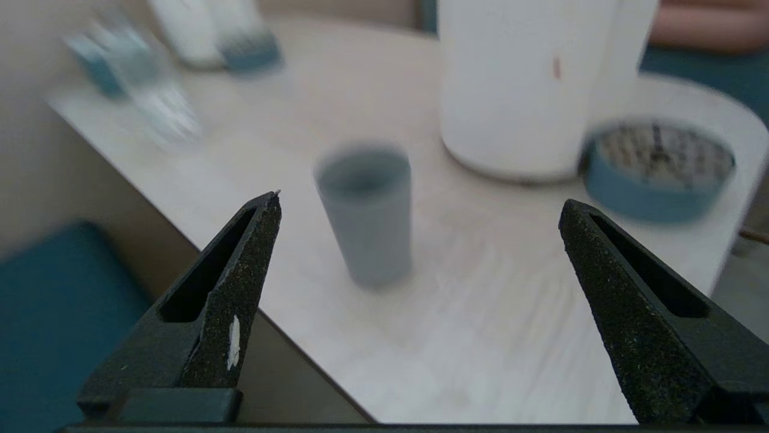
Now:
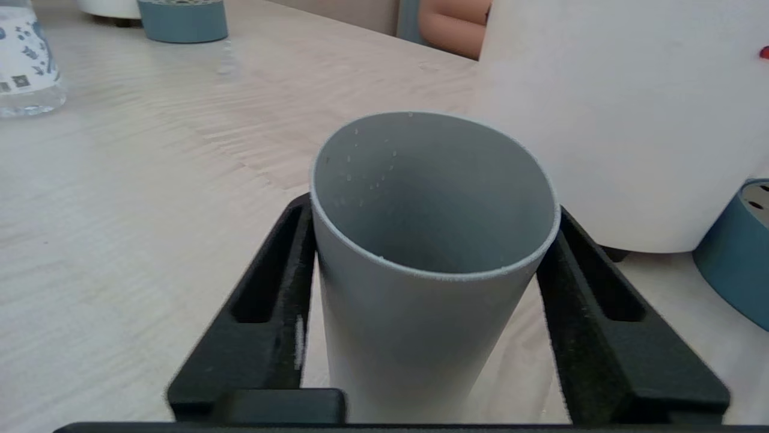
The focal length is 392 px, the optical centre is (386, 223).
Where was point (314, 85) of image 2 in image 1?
[350, 92]
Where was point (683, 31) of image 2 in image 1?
[522, 61]
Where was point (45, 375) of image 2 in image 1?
hidden
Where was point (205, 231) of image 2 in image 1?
[296, 196]
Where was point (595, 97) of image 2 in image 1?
[493, 96]
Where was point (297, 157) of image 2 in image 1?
[342, 147]
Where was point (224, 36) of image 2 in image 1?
[283, 61]
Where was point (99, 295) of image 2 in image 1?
hidden
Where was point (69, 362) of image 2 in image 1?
hidden
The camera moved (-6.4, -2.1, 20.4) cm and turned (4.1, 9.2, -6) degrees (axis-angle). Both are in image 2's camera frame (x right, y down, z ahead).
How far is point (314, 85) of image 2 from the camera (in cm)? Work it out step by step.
Match in image 1: (350, 92)
Lens distortion: small
Corrected for the turn = (350, 92) rotated by (-4.1, -9.2, 6) degrees = (299, 113)
Disparity in y = 113 - 85 = 28 px
Pixels from centre = 113 - 223 = -110 px
Depth = (focal length * move down - pixels from centre * move ahead) / disparity = (392 * (-2.1) - (-110) * 20.4) / 28 = (-823.2 - (-2244)) / 28 = 1420.8 / 28 = 50.7 cm
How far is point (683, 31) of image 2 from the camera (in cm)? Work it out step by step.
Match in image 1: (522, 61)
Lens distortion: small
Corrected for the turn = (522, 61) rotated by (-4.1, -9.2, 6) degrees = (466, 110)
Disparity in x = 466 - 683 = -217 px
Pixels from centre = 466 - 386 = 80 px
Depth = (focal length * move right - pixels from centre * move ahead) / disparity = (392 * (-6.4) - 80 * 20.4) / (-217) = (-2508.8 - 1632) / (-217) = -4140.8 / (-217) = 19.1 cm
